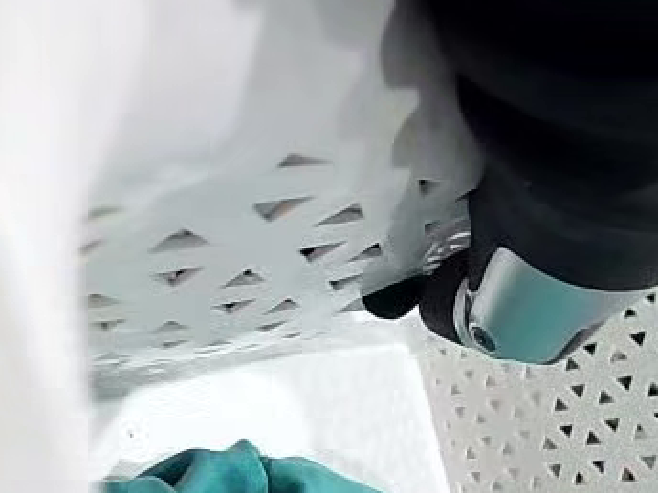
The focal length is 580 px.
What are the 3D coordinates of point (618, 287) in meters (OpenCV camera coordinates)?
(0.042, 0.006, 0.083)

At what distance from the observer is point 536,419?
0.249m

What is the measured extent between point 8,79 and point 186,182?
0.81 inches

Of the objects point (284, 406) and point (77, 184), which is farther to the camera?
point (284, 406)

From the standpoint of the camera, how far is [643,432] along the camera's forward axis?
218 millimetres

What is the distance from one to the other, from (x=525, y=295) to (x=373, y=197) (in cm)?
3.1

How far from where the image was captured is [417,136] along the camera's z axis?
0.072 m

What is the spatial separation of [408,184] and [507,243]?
19 millimetres

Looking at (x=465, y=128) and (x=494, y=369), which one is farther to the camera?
(x=494, y=369)

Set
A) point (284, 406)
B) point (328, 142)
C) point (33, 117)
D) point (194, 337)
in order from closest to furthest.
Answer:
point (33, 117), point (328, 142), point (194, 337), point (284, 406)

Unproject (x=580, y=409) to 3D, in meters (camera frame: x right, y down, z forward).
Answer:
(0.102, 0.066, 0.234)

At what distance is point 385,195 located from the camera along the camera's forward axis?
8.1cm

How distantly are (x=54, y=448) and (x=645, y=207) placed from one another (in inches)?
2.57

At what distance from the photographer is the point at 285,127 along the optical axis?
64 millimetres

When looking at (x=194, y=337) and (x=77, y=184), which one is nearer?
(x=77, y=184)

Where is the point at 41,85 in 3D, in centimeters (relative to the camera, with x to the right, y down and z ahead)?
(-2.3, -1.3, 4.6)

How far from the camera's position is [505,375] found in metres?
0.262

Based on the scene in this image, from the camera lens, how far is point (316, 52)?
6.1 cm

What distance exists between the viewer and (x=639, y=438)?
0.719ft

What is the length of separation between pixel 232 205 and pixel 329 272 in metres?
0.042

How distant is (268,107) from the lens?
61 mm

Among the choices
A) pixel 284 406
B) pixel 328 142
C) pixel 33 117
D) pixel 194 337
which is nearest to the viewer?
pixel 33 117

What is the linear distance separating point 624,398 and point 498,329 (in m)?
0.146
